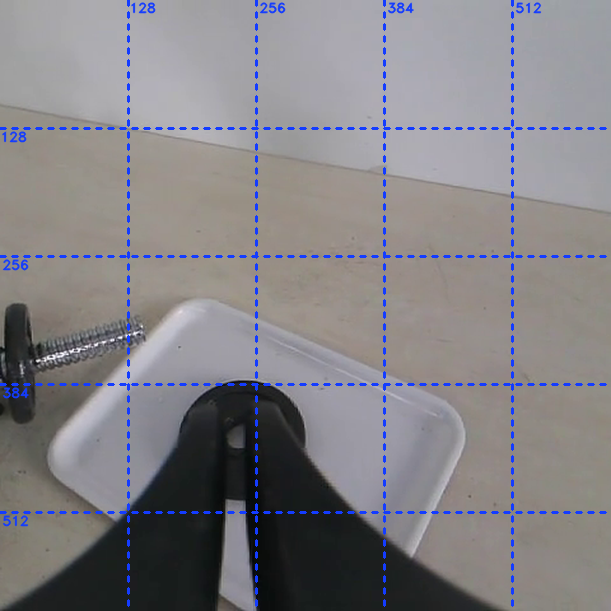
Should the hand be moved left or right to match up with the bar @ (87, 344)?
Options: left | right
left
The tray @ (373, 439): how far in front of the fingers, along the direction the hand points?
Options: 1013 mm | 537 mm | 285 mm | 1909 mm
285 mm
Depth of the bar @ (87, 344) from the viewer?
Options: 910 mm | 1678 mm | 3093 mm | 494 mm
494 mm
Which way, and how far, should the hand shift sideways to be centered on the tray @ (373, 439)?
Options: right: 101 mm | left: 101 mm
right: 101 mm
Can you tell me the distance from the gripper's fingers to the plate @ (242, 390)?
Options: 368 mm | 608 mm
368 mm
